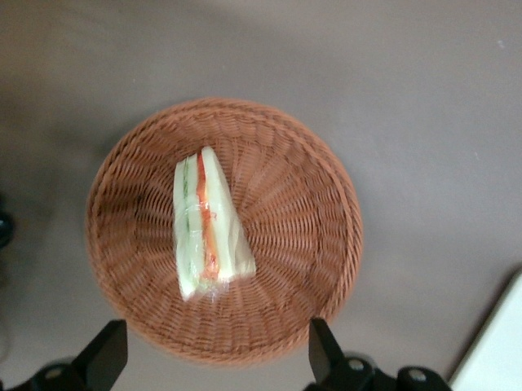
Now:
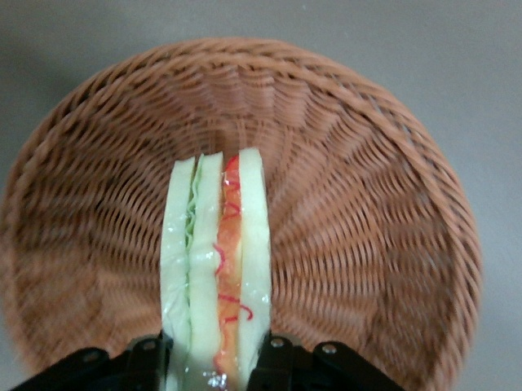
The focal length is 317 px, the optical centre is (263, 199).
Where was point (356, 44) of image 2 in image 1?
[259, 78]
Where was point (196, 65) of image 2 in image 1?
[171, 120]
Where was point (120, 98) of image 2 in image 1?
[135, 148]
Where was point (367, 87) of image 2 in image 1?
[263, 107]
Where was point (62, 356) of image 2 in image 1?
[140, 305]
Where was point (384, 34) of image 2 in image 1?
[274, 68]
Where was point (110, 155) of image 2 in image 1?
[136, 182]
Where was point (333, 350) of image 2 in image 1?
on the gripper
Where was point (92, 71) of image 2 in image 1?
[112, 136]
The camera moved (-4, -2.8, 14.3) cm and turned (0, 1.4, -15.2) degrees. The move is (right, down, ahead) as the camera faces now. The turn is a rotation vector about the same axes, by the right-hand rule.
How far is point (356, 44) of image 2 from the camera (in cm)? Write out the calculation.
Match in image 1: (259, 78)
Lens distortion: small
Without the rotation = (259, 78) rotated by (0, -1.4, 15.2) degrees = (283, 80)
Disparity in x = 283 - 356 = -73 px
Pixels from centre = 283 - 263 = 20 px
Depth = (focal length * move right - pixels from centre * move ahead) / disparity = (317 * (-4) - 20 * 14.3) / (-73) = (-1268 - 286) / (-73) = -1554 / (-73) = 21.3 cm
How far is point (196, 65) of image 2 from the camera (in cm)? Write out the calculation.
Match in image 1: (171, 120)
Lens distortion: small
Without the rotation = (171, 120) rotated by (0, -1.4, 15.2) degrees = (187, 97)
Disparity in y = 97 - 65 = 32 px
Pixels from centre = 97 - 199 = -102 px
Depth = (focal length * move down - pixels from centre * move ahead) / disparity = (317 * (-2.8) - (-102) * 14.3) / 32 = (-887.6 - (-1458.6)) / 32 = 571 / 32 = 17.8 cm
